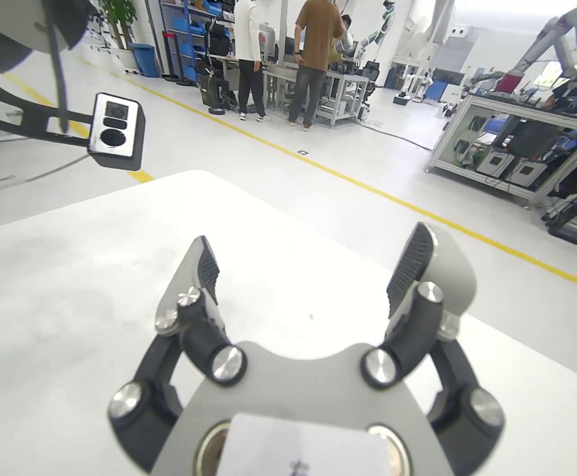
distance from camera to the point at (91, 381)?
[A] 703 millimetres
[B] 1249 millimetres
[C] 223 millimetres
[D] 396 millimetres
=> C
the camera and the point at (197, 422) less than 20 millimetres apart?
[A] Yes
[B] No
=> B
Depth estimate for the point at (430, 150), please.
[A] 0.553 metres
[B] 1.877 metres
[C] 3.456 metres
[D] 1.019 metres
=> C
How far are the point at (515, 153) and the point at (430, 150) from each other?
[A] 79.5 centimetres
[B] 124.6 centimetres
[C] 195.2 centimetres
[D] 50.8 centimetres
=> B
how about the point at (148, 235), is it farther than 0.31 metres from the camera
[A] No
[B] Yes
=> B
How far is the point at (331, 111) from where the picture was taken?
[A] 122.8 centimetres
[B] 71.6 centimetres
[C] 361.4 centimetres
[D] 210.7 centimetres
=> C
